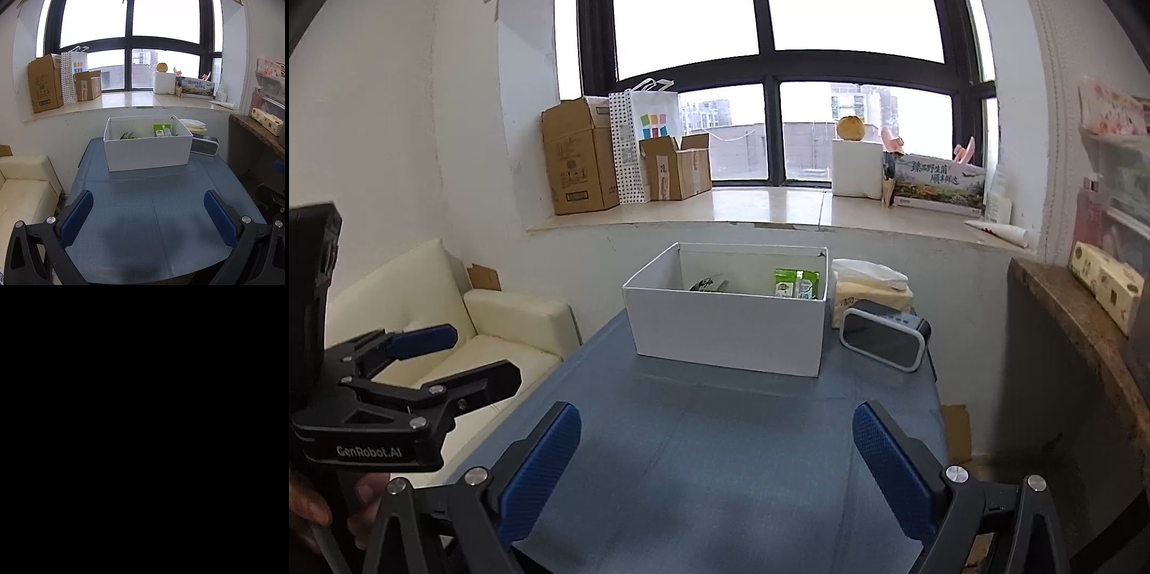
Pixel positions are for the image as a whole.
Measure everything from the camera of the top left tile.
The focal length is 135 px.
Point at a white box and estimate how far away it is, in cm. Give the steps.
Pixel: (147, 150)
Edges: (103, 145), (193, 137)
Span in the image = √((193 − 103)² + (145 − 137)²) = 90 px
Real span ≈ 28.1 cm
Depth = focal length × real span / span in the image = 135 × 28.1 / 90 = 42.1 cm
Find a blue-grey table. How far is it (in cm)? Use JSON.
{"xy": [152, 208], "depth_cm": 33.0}
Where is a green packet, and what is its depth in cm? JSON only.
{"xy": [162, 130], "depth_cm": 58.1}
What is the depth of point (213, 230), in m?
0.268
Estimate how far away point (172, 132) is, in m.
0.604
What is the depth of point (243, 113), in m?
0.757
